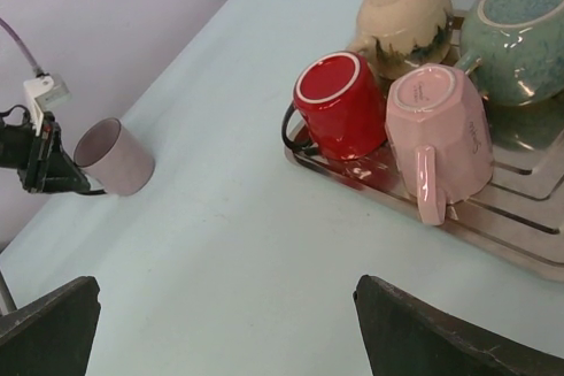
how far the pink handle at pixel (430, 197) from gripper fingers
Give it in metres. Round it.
Around 0.28 m.
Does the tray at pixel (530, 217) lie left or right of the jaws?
Right.
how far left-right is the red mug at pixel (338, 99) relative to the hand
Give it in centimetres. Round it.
11 cm to the right.
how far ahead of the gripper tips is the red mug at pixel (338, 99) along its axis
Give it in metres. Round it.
Around 0.30 m.
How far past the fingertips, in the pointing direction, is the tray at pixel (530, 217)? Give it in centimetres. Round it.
Around 17 cm.
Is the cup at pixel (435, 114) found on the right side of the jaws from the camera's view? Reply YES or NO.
YES.
